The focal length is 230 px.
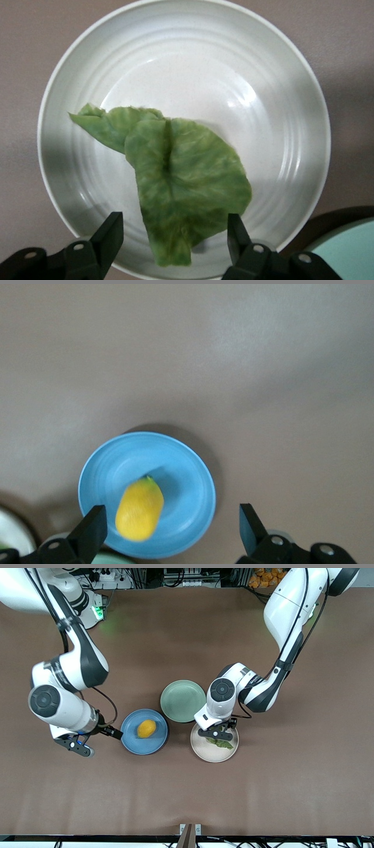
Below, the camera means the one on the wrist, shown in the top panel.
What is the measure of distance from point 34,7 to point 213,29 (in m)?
0.14

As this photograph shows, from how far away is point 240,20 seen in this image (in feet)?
0.49

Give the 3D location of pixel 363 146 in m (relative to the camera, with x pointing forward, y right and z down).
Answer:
(0.174, 0.134, 0.005)

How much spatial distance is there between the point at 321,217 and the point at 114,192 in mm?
165

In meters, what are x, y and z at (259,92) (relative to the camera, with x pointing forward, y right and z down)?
(0.167, 0.052, -0.034)

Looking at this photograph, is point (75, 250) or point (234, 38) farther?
point (234, 38)

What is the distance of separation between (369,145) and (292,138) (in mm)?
65

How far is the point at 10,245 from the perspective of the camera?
8.07 inches

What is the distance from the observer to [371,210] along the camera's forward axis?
17.9 centimetres

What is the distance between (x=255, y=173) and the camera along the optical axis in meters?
0.17

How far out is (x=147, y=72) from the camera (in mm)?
173

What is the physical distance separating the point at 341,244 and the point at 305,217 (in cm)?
4.7

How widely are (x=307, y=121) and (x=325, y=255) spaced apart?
107 mm

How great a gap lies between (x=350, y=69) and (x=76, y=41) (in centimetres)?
19.2

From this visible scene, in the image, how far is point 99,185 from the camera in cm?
18.2

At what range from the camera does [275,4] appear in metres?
0.17

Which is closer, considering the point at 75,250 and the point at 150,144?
the point at 75,250

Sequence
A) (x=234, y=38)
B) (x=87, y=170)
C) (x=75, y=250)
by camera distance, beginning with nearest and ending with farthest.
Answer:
1. (x=75, y=250)
2. (x=234, y=38)
3. (x=87, y=170)

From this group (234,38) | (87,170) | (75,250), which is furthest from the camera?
(87,170)

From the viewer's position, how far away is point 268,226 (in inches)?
6.69

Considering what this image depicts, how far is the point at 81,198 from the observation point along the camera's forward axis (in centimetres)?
17.7

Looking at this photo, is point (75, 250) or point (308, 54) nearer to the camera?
point (75, 250)

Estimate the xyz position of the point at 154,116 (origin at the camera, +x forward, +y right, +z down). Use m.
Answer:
(0.171, -0.023, -0.018)
